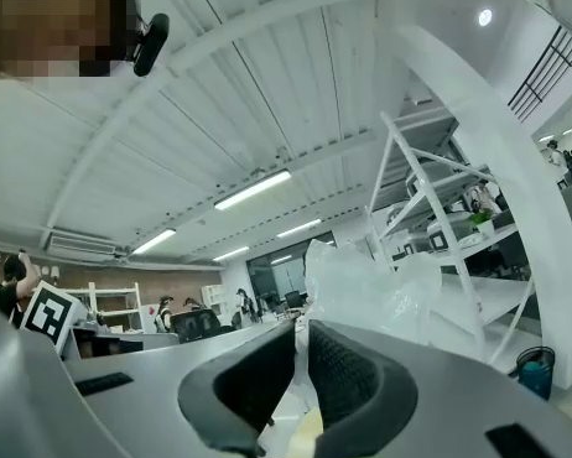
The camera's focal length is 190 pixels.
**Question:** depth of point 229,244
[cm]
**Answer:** ~512.8 cm.

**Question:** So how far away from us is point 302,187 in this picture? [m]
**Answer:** ~3.582 m.

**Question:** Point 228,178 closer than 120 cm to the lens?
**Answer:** No.

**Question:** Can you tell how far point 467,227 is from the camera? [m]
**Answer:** ~1.014 m.

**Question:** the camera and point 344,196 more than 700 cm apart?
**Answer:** No.

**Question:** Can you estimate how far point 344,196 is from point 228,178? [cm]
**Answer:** ~275.8 cm.

